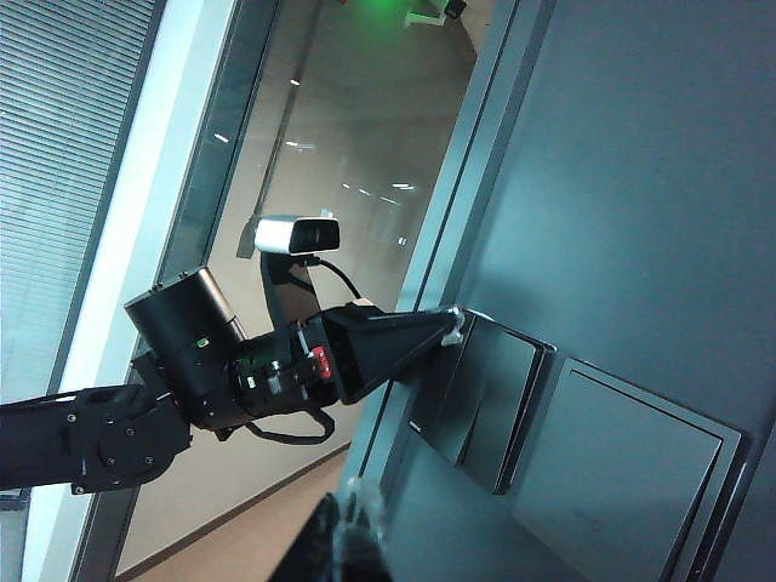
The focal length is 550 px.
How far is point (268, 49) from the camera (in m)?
1.399
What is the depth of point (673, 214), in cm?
25.1
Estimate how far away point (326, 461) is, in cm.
222.9
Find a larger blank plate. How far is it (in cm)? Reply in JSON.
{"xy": [623, 467], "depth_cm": 23.4}
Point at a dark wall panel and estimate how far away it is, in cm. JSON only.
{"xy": [643, 195], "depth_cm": 26.6}
